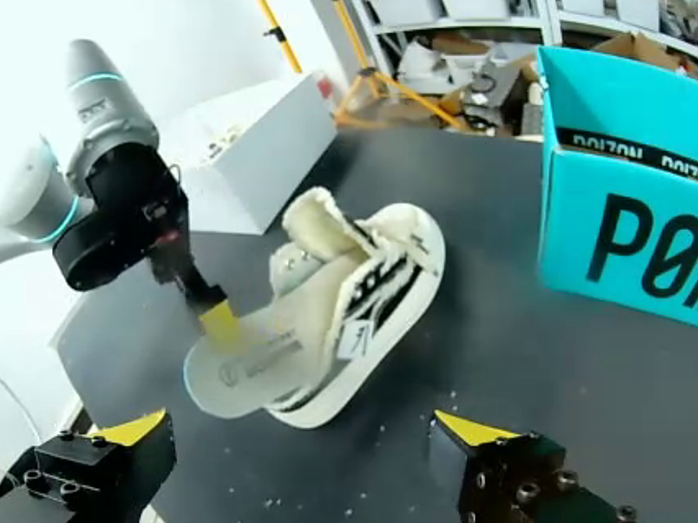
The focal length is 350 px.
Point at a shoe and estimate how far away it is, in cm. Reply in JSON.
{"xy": [354, 284], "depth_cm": 26.2}
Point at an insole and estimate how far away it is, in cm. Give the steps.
Position in the image: (274, 358)
Opposite edges: (267, 307), (312, 383)
Span in the image = sqrt((312 - 267)^2 + (383 - 307)^2) = 88 px
True span: about 6.7 cm
Distance from the camera = focal length * true span / span in the image = 350 * 6.7 / 88 = 26.6 cm
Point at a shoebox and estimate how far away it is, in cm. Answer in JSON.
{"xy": [244, 146], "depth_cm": 45.4}
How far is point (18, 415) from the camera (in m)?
1.23
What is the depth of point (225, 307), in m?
0.23
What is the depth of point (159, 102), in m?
1.44
